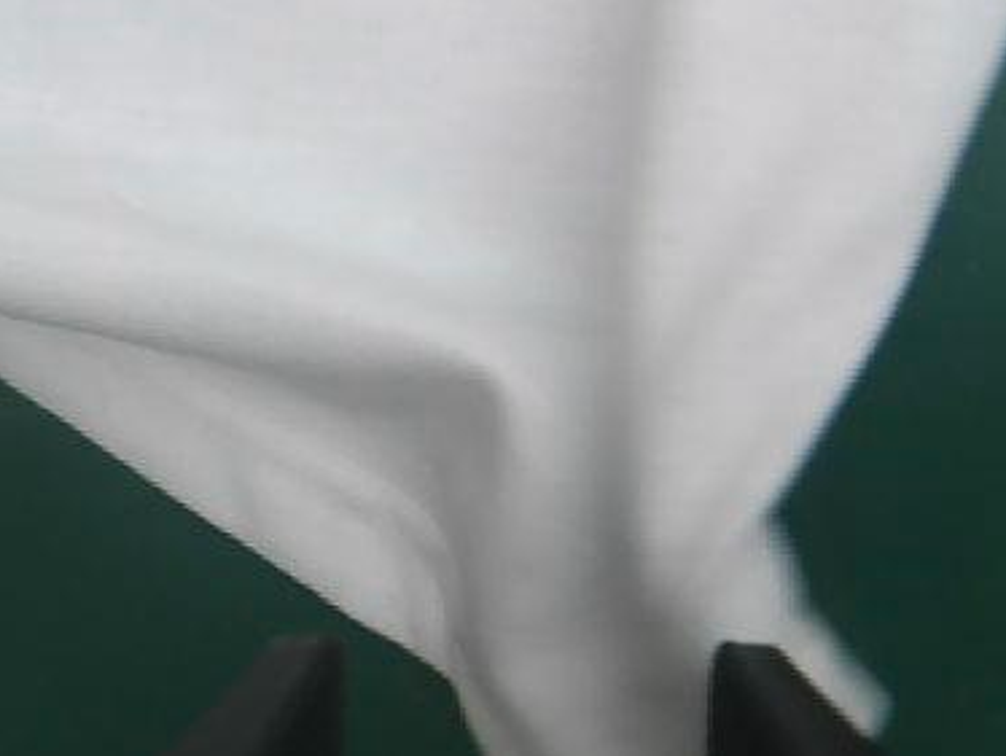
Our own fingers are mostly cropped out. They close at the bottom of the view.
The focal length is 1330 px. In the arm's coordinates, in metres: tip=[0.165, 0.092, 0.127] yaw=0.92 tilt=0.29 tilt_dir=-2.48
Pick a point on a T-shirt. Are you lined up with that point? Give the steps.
T-shirt: at (326, 130)
Going straight down, the gripper lands at: (608, 569)
Error right in the picture ≈ -0.038 m
Error up in the picture ≈ 0.049 m
Picture right, in the arm's axes = (cos(yaw), sin(yaw)) = (cos(0.92), sin(0.92)) = (0.606, 0.796)
Picture up, in the arm's axes = (-sin(yaw), cos(yaw)) = (-0.796, 0.606)
Move = error right × picture right + error up × picture up = -0.038 × (0.606, 0.796) + 0.049 × (-0.796, 0.606) = (-0.062, -0.001) m
New position = tip + move = (0.165, 0.092) + (-0.062, -0.001) = (0.103, 0.091) m
Distance to move = √((-0.062)² + (-0.001)²) = 0.062 m
Lined up (within 0.02 m)? 0.062 ≥ 0.02, so no
